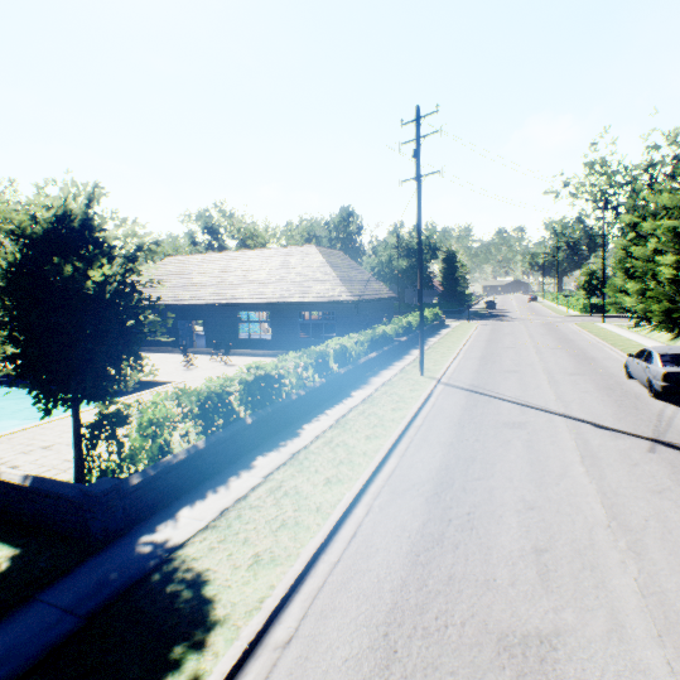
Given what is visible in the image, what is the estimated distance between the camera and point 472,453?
1015cm

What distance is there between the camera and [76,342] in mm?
7661

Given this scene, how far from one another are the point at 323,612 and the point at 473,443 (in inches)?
259

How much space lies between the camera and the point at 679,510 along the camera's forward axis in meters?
7.38

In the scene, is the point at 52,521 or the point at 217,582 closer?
the point at 217,582

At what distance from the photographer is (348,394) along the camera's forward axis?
15837 millimetres

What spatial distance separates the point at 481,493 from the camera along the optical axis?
8.20m

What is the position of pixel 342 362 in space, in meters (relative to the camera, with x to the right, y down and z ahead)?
(0.12, 0.98, 17.97)

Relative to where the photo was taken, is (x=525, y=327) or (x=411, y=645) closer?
(x=411, y=645)

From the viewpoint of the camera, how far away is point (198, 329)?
47.9 meters

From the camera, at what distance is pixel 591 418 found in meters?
12.4

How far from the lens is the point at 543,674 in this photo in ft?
14.7

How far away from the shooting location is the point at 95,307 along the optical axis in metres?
7.32

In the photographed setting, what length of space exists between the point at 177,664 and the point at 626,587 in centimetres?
574

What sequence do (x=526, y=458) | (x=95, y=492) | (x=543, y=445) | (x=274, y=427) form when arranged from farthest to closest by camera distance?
(x=274, y=427) → (x=543, y=445) → (x=526, y=458) → (x=95, y=492)

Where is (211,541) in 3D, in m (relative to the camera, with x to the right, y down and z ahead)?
(-2.09, 3.27, 6.82)

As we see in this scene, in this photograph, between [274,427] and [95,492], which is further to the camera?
[274,427]

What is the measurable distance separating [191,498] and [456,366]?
1582 centimetres

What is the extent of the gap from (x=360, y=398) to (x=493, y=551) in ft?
29.5

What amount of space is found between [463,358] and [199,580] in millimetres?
19680

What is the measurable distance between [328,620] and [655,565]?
15.7ft

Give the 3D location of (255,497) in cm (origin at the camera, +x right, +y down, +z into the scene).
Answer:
(-166, 309, 818)

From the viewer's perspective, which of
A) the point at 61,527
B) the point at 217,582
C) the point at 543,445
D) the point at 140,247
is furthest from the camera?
the point at 543,445
